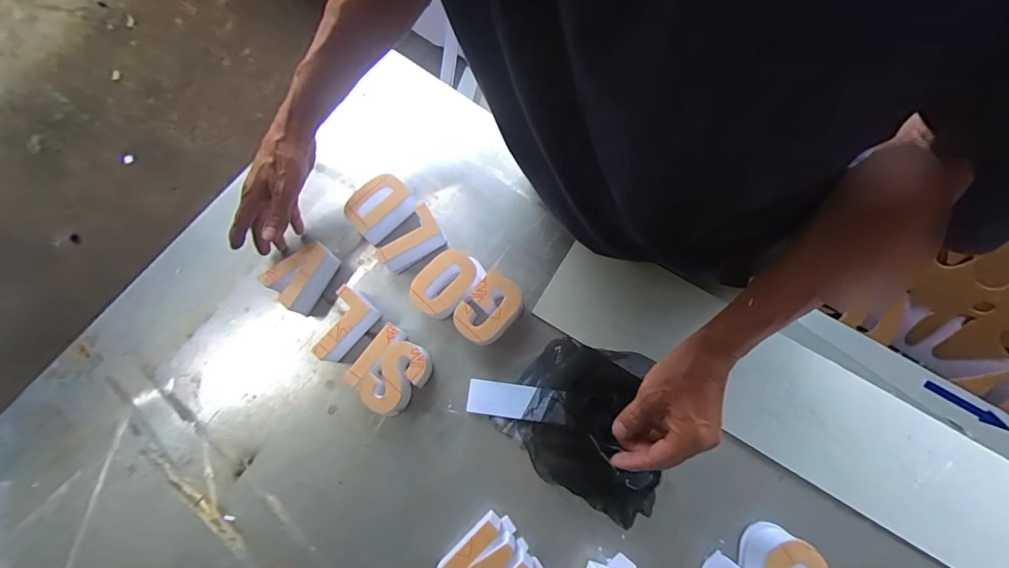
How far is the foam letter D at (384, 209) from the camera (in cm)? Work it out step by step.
Opposite edges: (355, 228), (404, 183)
True span ≈ 8.8 cm
Span in pixels = √((404 − 355)² + (228 − 183)²) = 67 px
Focal length ≈ 440 px
Distance from the camera = focal length × true span / span in pixels = 440 × 8.8 / 67 = 57.8 cm
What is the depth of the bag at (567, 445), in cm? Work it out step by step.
Opposite edges: (624, 352), (624, 529)
True span ≈ 20.4 cm
Span in pixels = 529 − 352 = 177 px
Distance from the camera = focal length × true span / span in pixels = 440 × 20.4 / 177 = 50.7 cm
